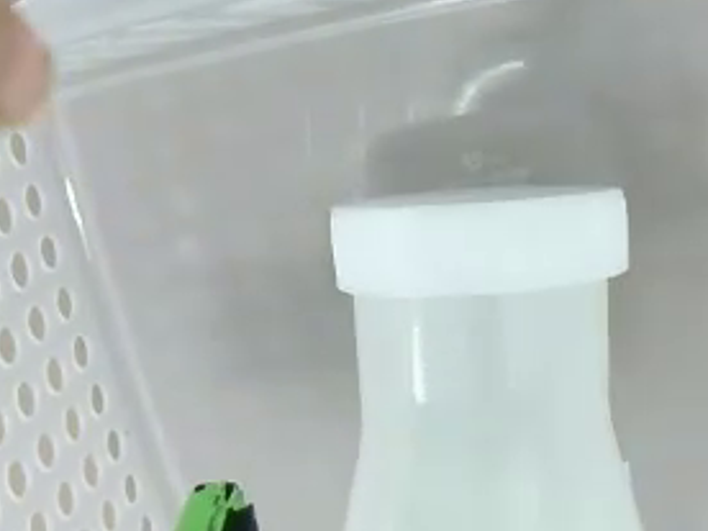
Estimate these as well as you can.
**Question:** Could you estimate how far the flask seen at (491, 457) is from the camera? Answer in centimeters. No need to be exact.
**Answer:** 14cm

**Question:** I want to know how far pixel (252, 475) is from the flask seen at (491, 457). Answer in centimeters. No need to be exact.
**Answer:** 10cm

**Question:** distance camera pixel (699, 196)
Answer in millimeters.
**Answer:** 184mm

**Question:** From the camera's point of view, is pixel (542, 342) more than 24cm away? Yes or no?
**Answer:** no

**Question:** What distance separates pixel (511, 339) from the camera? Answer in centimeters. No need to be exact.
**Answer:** 14cm

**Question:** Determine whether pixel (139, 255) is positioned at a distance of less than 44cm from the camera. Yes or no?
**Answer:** yes

